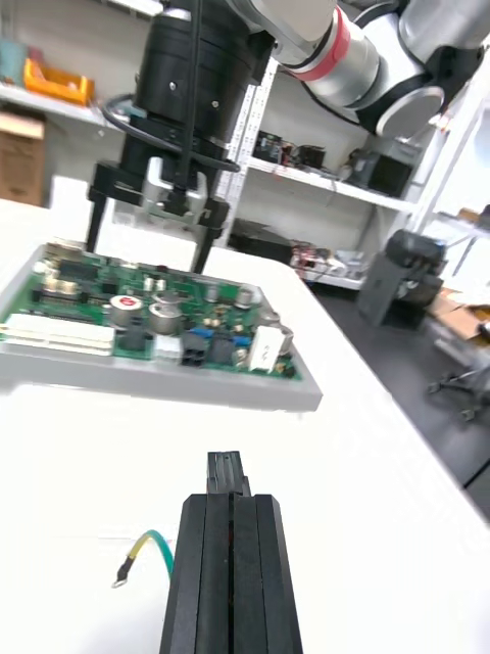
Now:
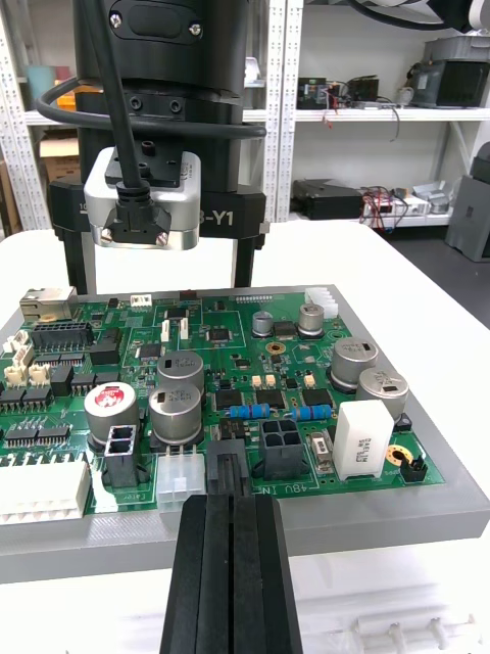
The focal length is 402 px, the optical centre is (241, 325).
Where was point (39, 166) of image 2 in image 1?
out of view
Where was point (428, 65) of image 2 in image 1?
[366, 153]
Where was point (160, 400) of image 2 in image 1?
[157, 309]
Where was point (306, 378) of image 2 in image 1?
[237, 326]
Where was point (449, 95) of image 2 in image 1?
[378, 182]
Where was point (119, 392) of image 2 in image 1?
[132, 301]
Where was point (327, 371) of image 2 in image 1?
[249, 327]
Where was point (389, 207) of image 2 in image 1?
[313, 263]
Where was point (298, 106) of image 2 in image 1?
[254, 154]
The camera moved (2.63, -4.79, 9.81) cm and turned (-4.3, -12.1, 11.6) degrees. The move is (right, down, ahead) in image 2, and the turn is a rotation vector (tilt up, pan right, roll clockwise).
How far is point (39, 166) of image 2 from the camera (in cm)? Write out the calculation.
Same point in image 1: out of view, so can't triangulate
Estimated depth ≈ 216.8 cm
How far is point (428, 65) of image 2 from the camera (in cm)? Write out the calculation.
Same point in image 1: (366, 153)
Lens distortion: small
With the camera's turn undone = (366, 153) rotated by (4.3, 12.1, -11.6) degrees = (427, 65)
Shift in x = 427 - 428 = -1 px, too small to triangulate
Estimated depth ≈ 240.1 cm
